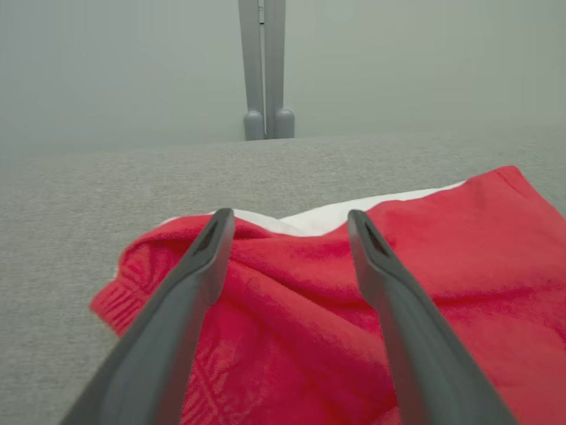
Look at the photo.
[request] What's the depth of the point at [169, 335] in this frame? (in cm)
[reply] 6.4 centimetres
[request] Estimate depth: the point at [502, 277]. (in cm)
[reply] 15.0 centimetres
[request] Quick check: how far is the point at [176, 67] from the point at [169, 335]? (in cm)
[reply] 54.8 centimetres
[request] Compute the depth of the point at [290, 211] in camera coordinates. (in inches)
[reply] 8.4 inches
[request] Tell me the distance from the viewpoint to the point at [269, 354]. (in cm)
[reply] 13.1 centimetres
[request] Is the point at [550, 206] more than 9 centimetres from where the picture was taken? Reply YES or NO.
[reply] YES
